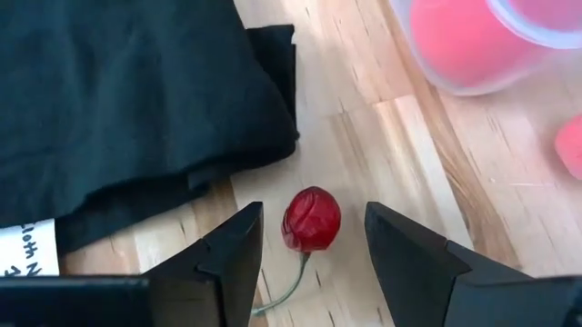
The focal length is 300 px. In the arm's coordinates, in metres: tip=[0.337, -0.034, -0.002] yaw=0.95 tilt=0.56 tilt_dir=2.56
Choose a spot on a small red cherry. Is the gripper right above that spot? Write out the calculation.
Small red cherry: at (310, 219)
Spot straight below the gripper: (320, 217)
Gap right in the picture ≈ -0.004 m
Gap up in the picture ≈ 0.000 m
Picture right, in the arm's axes = (cos(yaw), sin(yaw)) = (cos(0.95), sin(0.95)) = (0.582, 0.813)
Picture up, in the arm's axes = (-sin(yaw), cos(yaw)) = (-0.813, 0.582)
Move = gap right * picture right + gap up * picture up = -0.004 * (0.582, 0.813) + 0.000 * (-0.813, 0.582) = (-0.002, -0.003) m
New position = tip + move = (0.337, -0.034) + (-0.002, -0.003) = (0.335, -0.037) m
Length of the move = sqrt((-0.002)^2 + (-0.003)^2) = 0.004 m
Lined up (within 0.02 m)? 0.004 < 0.02, so yes
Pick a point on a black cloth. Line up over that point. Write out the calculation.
Black cloth: at (119, 100)
Spot straight below the gripper: (320, 217)
Gap right in the picture ≈ -0.076 m
Gap up in the picture ≈ 0.044 m
Picture right, in the arm's axes = (cos(yaw), sin(yaw)) = (cos(0.95), sin(0.95)) = (0.582, 0.813)
Picture up, in the arm's axes = (-sin(yaw), cos(yaw)) = (-0.813, 0.582)
Move = gap right * picture right + gap up * picture up = -0.076 * (0.582, 0.813) + 0.044 * (-0.813, 0.582) = (-0.080, -0.036) m
New position = tip + move = (0.337, -0.034) + (-0.080, -0.036) = (0.257, -0.070) m
Length of the move = sqrt((-0.080)^2 + (-0.036)^2) = 0.088 m
Lined up before the move (within 0.02 m)? 0.088 >= 0.02, so no
